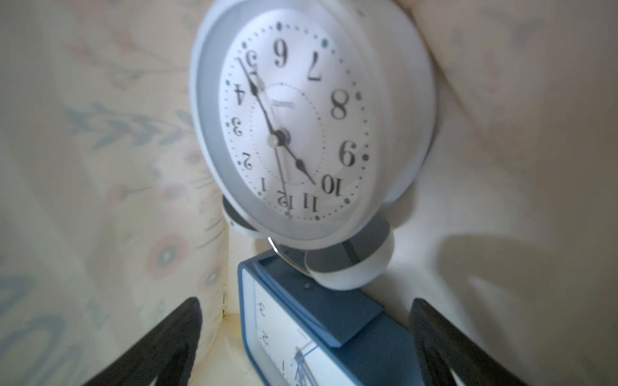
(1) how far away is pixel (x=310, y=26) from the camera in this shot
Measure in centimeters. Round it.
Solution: approximately 7 cm
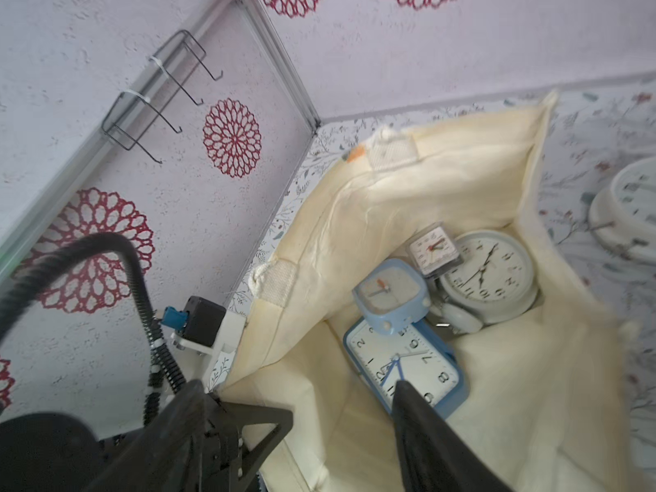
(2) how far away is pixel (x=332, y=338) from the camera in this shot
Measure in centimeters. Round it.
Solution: approximately 44 cm
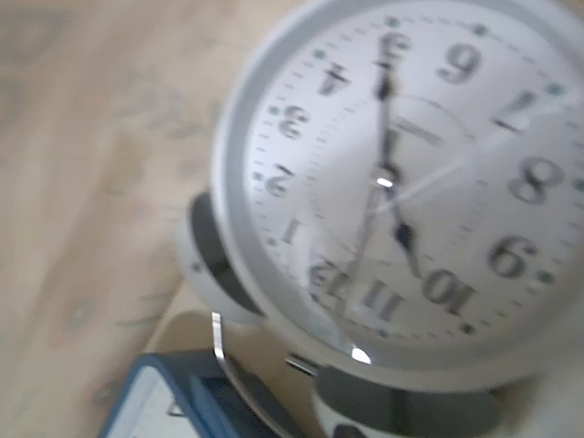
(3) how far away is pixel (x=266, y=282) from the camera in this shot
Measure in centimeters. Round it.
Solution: approximately 15 cm
